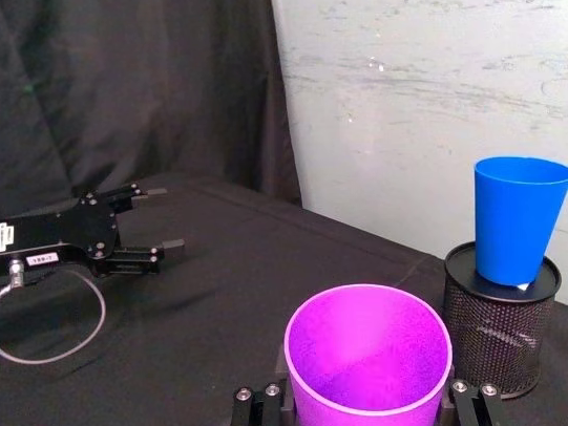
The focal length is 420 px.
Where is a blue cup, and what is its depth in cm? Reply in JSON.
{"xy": [520, 191], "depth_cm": 26.1}
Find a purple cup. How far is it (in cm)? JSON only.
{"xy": [369, 348], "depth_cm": 16.6}
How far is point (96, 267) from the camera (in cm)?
34.9
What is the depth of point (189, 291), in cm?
47.5
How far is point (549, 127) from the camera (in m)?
0.62
